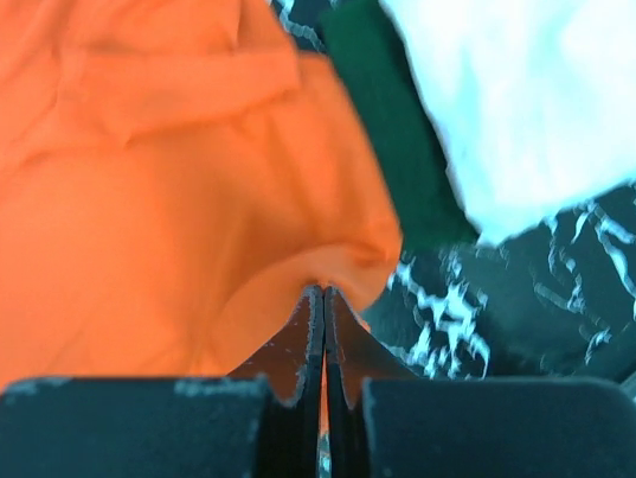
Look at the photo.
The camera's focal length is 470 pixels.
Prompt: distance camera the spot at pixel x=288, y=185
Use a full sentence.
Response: The distance from the camera to the spot at pixel x=288, y=185 is 30.9 centimeters.

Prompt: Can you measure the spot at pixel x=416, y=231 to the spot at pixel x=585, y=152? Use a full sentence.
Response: Taking depth into account, the spot at pixel x=416, y=231 and the spot at pixel x=585, y=152 are 11.5 centimeters apart.

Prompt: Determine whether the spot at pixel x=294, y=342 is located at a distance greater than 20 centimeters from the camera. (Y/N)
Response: N

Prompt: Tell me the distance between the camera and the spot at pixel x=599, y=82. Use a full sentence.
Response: The distance from the camera to the spot at pixel x=599, y=82 is 26.9 centimeters.

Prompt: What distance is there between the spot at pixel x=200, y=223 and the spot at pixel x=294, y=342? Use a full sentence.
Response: The segment joining the spot at pixel x=200, y=223 and the spot at pixel x=294, y=342 has a length of 22.2 centimeters.

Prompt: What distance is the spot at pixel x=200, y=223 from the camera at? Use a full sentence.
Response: The spot at pixel x=200, y=223 lies at roughly 30.6 centimeters from the camera.

